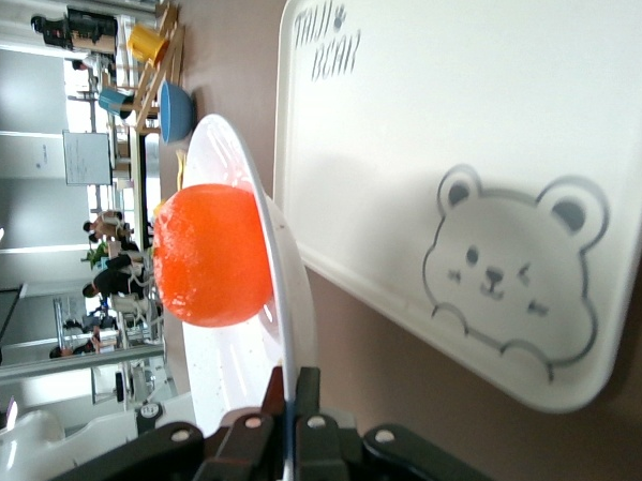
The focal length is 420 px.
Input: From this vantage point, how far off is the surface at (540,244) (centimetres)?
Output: It's roughly 20.2 cm from the lens.
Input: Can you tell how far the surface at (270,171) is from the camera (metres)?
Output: Roughly 0.514 m.
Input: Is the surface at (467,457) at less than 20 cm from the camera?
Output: No.
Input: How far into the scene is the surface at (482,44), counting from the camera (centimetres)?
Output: It's 22.7 cm away.
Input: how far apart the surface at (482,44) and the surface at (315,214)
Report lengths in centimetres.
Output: Around 22.5 cm.
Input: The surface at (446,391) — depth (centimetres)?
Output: The camera is 26.8 cm from the surface at (446,391).
